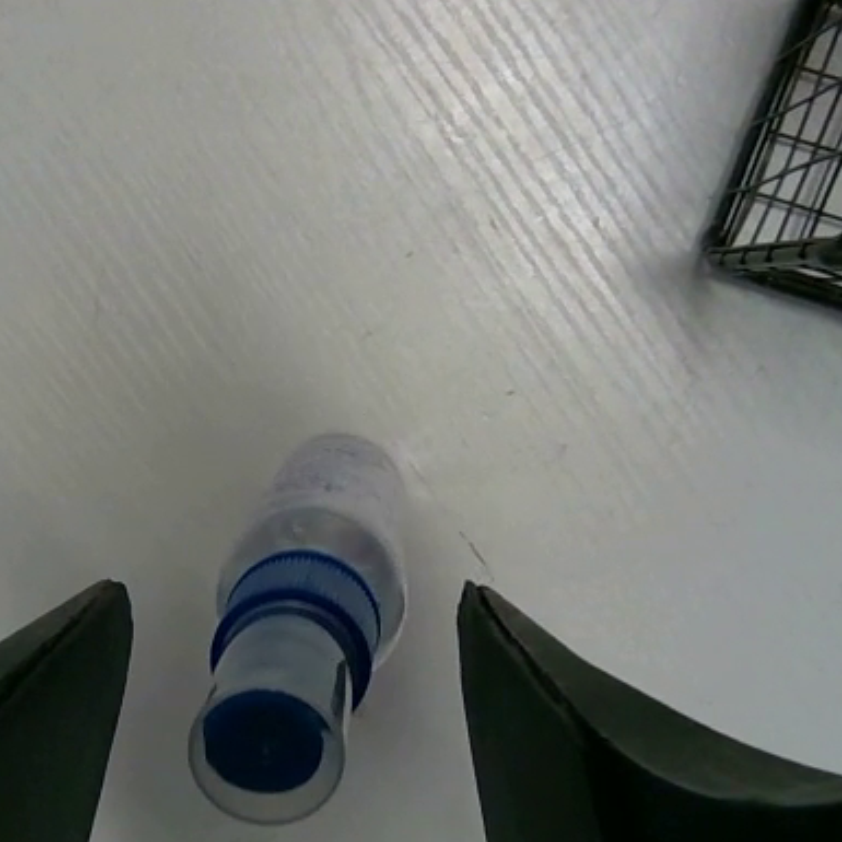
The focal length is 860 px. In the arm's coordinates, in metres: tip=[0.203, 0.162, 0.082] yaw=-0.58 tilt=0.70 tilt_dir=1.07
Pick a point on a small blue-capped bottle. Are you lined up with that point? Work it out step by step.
Small blue-capped bottle: at (311, 595)
Spot straight below the gripper: (292, 604)
Offset right in the picture: about 0.005 m
Offset up in the picture: about 0.012 m
Picture right, in the arm's axes = (cos(yaw), sin(yaw)) = (cos(-0.58), sin(-0.58)) = (0.836, -0.548)
Picture up, in the arm's axes = (-sin(yaw), cos(yaw)) = (0.548, 0.836)
Move = offset right * picture right + offset up * picture up = 0.005 * (0.836, -0.548) + 0.012 * (0.548, 0.836) = (0.011, 0.007) m
Goal = tip + move = (0.203, 0.162) + (0.011, 0.007) = (0.214, 0.169) m
Length of the move = sqrt(0.011^2 + 0.007^2) = 0.013 m
Lined up (within 0.02 m)? 0.013 < 0.02, so yes
